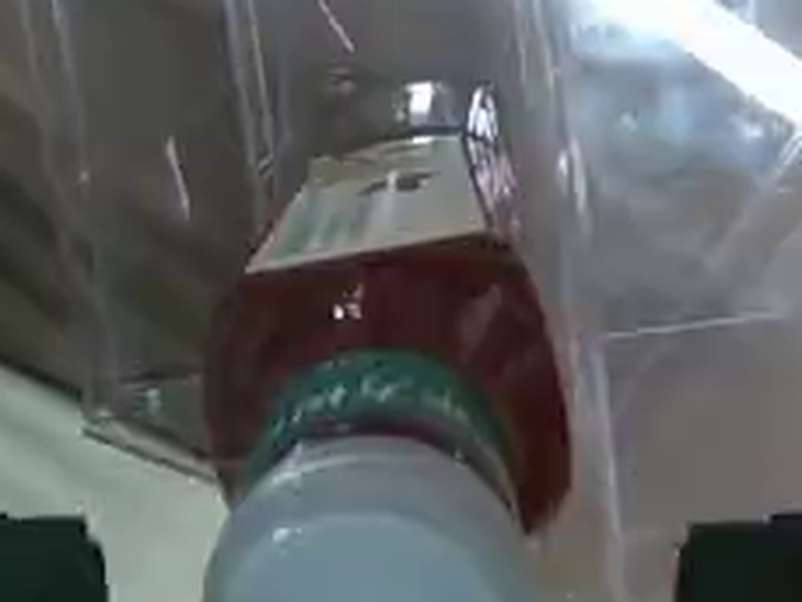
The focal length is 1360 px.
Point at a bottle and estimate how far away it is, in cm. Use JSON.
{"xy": [386, 425], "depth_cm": 18.4}
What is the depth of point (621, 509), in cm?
44.9
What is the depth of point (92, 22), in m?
0.425
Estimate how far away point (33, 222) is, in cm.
43.4
